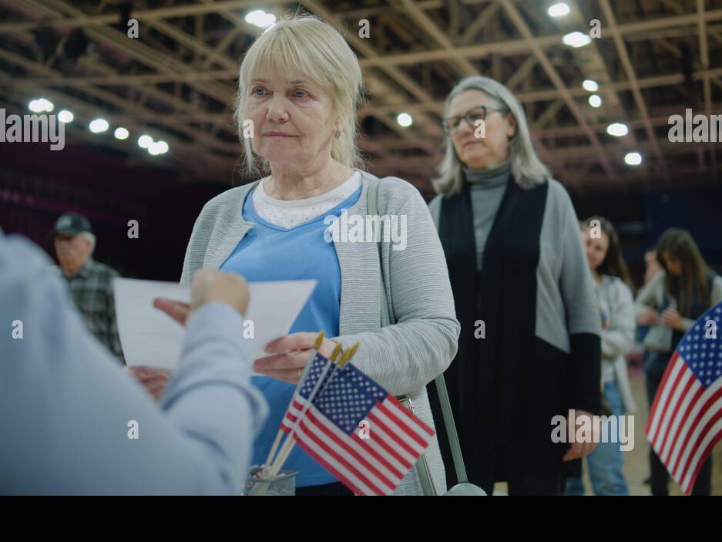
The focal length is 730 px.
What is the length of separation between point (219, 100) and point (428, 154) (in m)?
5.30

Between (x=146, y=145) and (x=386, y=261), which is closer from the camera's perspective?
(x=386, y=261)

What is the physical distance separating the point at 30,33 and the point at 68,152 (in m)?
1.50

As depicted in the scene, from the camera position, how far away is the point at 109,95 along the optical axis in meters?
10.3

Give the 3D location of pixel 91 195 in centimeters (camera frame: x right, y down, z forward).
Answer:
(-315, -88, 858)

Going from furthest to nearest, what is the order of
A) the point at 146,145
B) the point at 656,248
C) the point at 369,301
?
1. the point at 146,145
2. the point at 656,248
3. the point at 369,301

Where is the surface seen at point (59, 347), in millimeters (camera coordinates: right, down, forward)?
(-242, 61, 591)

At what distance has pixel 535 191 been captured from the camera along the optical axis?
220 centimetres

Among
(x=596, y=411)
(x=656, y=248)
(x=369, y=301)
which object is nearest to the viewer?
(x=369, y=301)

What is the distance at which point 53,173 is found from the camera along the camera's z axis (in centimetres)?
916

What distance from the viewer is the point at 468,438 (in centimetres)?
220

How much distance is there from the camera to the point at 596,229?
342 cm

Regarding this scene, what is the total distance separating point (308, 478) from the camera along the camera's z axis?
4.25 feet

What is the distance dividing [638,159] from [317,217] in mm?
14107

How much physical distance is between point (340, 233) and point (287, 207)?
5.2 inches

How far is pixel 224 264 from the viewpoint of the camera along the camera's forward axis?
1.35 metres

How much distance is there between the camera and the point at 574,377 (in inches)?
85.8

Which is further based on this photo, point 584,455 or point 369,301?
point 584,455

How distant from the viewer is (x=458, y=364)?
2237mm

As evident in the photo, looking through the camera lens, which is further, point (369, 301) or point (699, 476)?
point (699, 476)

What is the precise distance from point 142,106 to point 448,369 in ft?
32.2

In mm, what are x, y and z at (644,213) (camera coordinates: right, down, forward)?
(6344, -1276, 16392)

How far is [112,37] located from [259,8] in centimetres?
189
